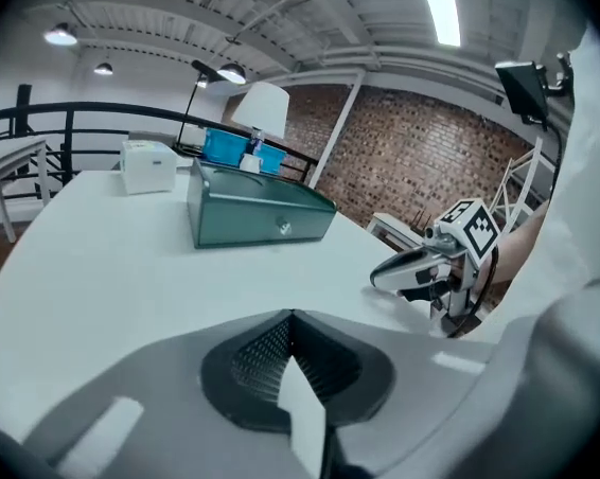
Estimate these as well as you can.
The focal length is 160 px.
How far away does pixel 321,100 sit from the point where this was shot (inches)? Answer in a sentence. The distance between the lens and pixel 321,100 is 111.5 in.
Along the viewing direction, how far away is pixel 386,312 (inches)? Answer in a sentence. The distance between the lens and pixel 386,312 is 9.0 in.
Length of the straight line joining pixel 386,312 and pixel 226,279 (inches)? Tell me briefly. Straight-line distance, pixel 386,312 to pixel 226,279: 9.4 in.
How far back from the lens is pixel 348,264 (inches)? Answer in a sentence. Relative to the camera, pixel 348,264 sits at a depth of 12.5 in.
How much farther than pixel 226,279 is pixel 396,130 from the camera (inches)? Answer in a sentence. Relative to the camera, pixel 396,130 is deeper than pixel 226,279 by 74.6 in.
Let me know whether pixel 174,100 is farther from the camera than 300 in. no
how far is pixel 182,191 from pixel 174,100 in real life
Use inches. Answer in a sentence. The estimated distance from pixel 182,191 to pixel 174,100 is 234.0 in.
Distance of pixel 182,191 from the lens (inches)? Answer in a sentence. The scene depth at pixel 182,191 is 11.5 in.
